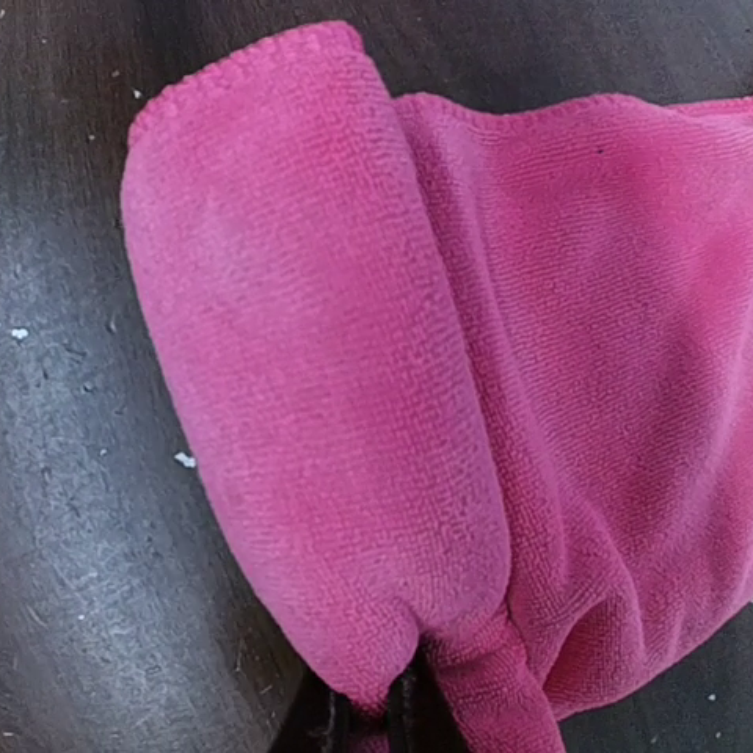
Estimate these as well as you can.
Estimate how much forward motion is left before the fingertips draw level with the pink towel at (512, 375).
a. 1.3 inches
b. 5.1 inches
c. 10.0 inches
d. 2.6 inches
a
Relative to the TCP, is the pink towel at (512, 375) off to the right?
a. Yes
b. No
a
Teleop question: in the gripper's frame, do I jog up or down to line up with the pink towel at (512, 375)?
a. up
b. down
a
